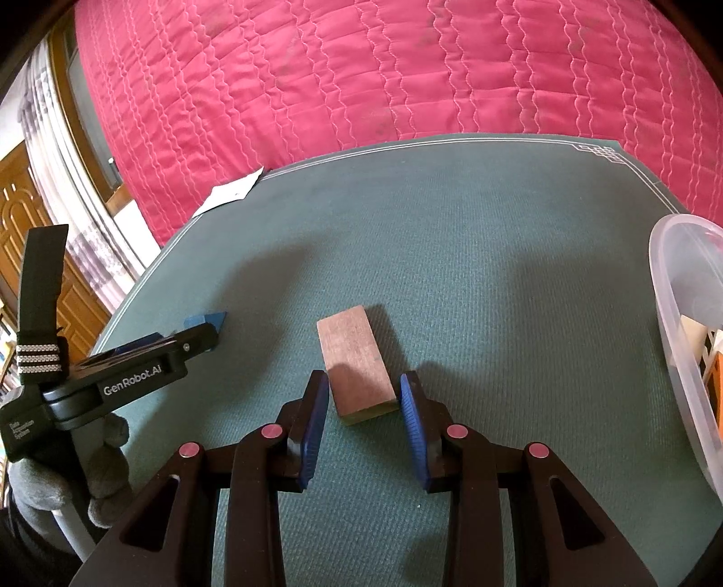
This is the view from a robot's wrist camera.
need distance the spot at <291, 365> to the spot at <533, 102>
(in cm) 45.9 centimeters
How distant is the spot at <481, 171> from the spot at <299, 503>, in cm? 31.6 centimeters
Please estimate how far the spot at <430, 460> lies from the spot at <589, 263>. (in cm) 16.8 centimeters
